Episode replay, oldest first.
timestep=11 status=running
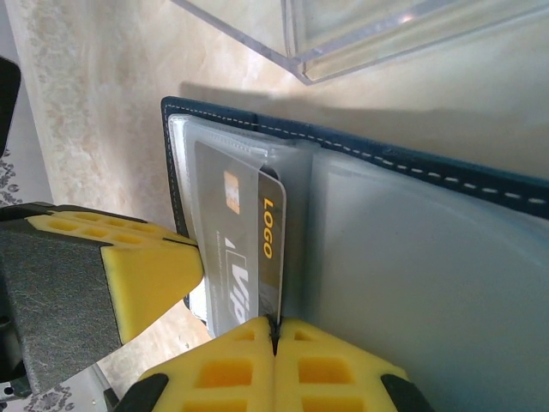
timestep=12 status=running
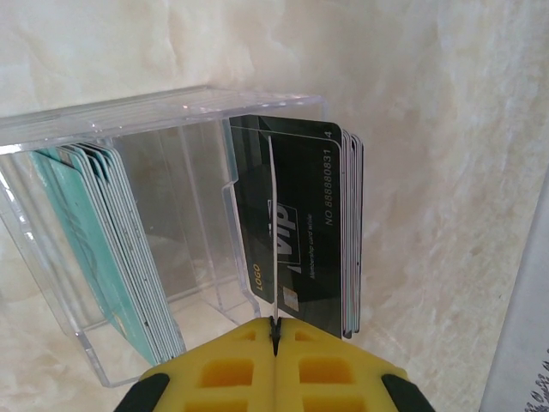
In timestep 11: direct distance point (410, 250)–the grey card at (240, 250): 5.1 centimetres
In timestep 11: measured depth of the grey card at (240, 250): 10.1 centimetres
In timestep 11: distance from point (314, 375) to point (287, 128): 6.2 centimetres
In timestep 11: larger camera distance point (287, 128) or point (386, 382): point (287, 128)
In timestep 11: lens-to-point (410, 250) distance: 6.7 centimetres
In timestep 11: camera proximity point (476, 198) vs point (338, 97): point (476, 198)
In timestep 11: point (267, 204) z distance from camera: 8.3 centimetres
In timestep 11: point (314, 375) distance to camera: 7.2 centimetres
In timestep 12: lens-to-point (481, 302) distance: 36.1 centimetres
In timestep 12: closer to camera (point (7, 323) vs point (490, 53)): point (7, 323)
